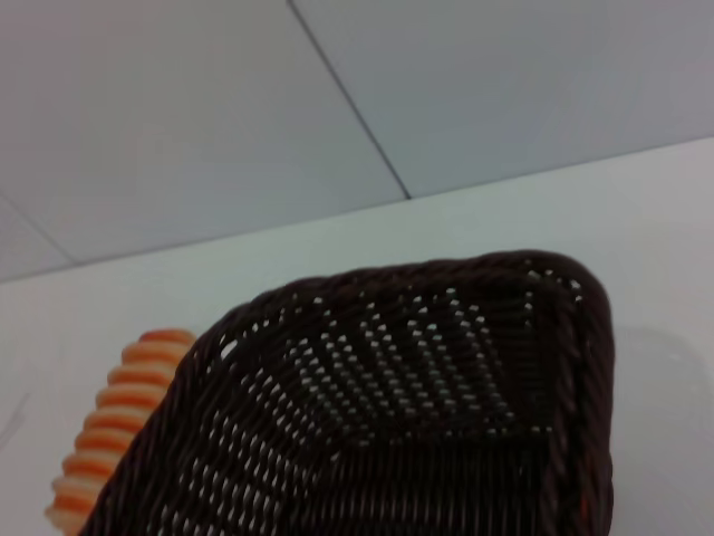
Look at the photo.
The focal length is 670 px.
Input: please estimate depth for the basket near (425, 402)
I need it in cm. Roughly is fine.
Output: around 34 cm
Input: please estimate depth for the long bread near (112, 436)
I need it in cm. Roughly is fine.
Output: around 40 cm
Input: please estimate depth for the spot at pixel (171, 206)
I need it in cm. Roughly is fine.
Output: around 56 cm
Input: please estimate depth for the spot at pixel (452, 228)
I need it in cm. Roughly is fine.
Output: around 45 cm
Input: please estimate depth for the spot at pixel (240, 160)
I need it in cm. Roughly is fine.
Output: around 50 cm
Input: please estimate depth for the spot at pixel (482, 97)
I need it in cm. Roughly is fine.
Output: around 41 cm
